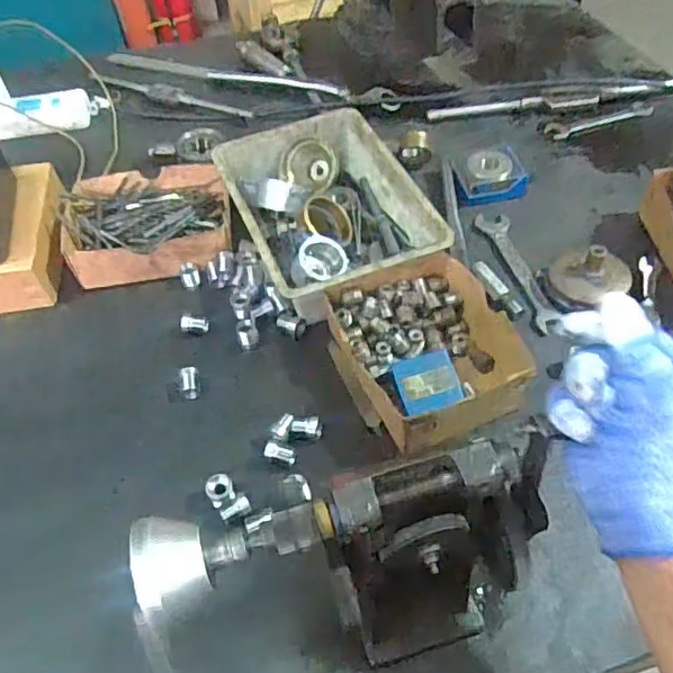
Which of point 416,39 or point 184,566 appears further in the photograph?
point 416,39

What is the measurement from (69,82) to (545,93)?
63.7 cm

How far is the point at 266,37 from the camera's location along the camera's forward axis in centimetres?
95.1

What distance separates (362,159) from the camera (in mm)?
708

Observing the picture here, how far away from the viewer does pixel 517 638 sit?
43.2cm

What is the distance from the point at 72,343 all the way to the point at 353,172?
0.364 metres

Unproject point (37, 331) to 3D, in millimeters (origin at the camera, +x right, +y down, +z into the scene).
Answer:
(-301, -5, 632)

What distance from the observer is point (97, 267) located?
0.632 meters

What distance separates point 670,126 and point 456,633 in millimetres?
689

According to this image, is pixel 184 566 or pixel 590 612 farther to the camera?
pixel 590 612

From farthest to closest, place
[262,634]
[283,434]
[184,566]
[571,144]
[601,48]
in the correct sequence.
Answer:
1. [601,48]
2. [571,144]
3. [283,434]
4. [262,634]
5. [184,566]

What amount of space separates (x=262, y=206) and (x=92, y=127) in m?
0.342

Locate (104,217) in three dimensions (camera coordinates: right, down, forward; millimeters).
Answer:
(-249, -127, 672)

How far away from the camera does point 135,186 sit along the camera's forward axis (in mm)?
698

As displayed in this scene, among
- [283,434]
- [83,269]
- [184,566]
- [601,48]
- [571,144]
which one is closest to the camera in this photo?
[184,566]

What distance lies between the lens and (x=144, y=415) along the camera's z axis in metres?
0.570

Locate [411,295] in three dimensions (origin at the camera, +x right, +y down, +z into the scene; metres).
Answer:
(0.070, -0.038, 0.584)

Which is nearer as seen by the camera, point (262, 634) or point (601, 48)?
point (262, 634)

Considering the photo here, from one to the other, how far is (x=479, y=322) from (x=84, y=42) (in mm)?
2082

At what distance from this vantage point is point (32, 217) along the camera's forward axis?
64.3 centimetres

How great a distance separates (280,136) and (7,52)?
1.314 feet

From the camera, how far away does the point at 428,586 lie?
1.438 ft

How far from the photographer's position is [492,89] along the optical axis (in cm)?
83.9
